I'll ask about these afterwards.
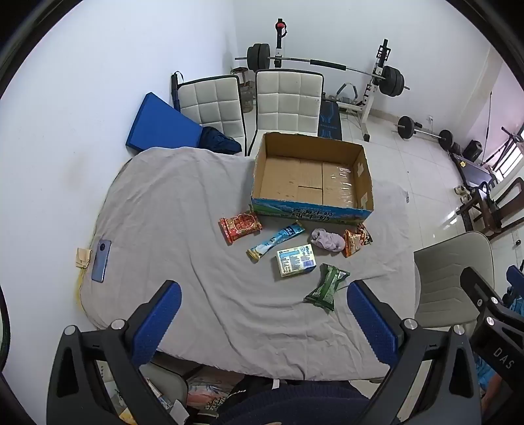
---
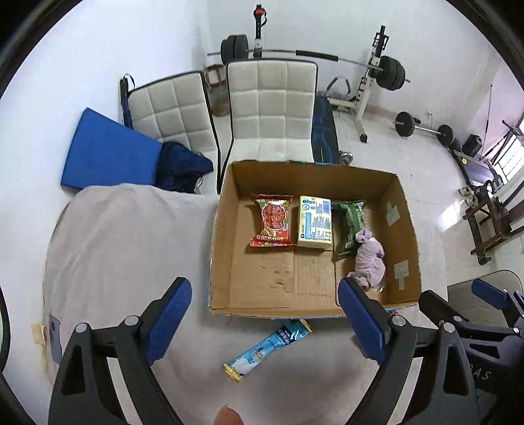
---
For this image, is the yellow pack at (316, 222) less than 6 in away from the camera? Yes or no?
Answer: No
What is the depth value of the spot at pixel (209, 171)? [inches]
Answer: 32.9 in
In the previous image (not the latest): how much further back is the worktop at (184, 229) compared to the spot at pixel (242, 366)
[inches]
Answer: 6.3 in
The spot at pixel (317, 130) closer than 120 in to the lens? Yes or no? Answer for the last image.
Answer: Yes
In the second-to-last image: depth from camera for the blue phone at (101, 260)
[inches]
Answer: 19.8 in
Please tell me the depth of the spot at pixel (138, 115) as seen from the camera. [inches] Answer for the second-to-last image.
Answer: 26.3 in
